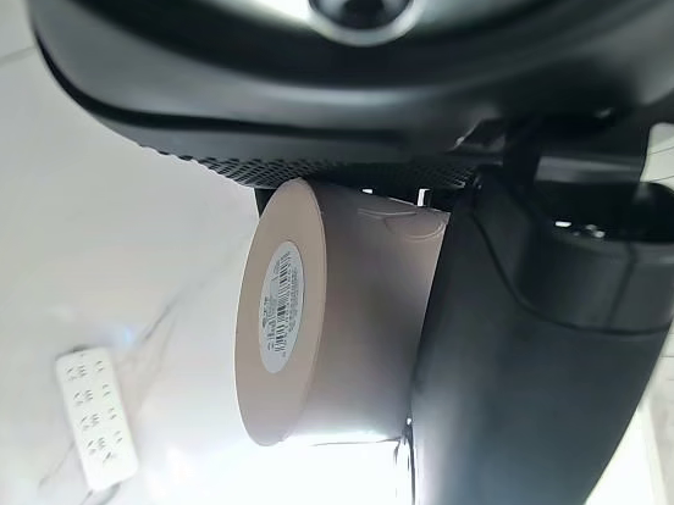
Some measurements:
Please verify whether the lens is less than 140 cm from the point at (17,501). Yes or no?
yes
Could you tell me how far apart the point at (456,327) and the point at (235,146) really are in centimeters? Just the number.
4.9
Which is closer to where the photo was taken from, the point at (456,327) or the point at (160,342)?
point at (456,327)
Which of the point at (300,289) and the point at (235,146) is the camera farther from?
point at (300,289)
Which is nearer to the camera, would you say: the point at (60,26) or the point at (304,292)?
point at (60,26)
